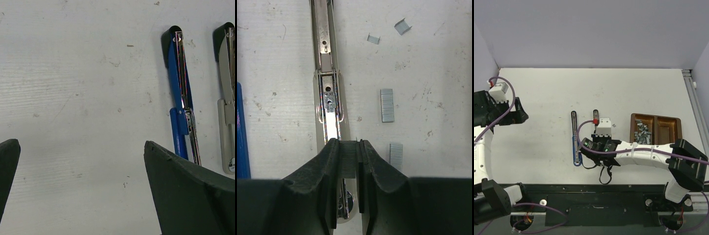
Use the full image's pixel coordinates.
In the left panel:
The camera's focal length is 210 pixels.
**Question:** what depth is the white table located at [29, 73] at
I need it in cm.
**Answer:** 30.4 cm

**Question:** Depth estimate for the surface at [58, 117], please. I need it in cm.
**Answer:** 32.4 cm

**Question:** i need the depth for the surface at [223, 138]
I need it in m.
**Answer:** 0.445 m

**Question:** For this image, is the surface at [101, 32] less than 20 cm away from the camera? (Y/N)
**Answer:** N

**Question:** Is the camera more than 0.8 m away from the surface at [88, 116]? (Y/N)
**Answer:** N

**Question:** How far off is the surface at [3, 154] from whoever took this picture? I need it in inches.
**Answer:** 4.5 in

